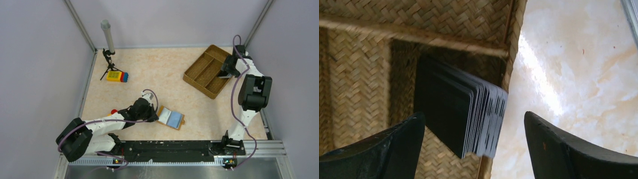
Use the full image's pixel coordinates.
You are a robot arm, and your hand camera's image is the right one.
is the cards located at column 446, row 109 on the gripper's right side no
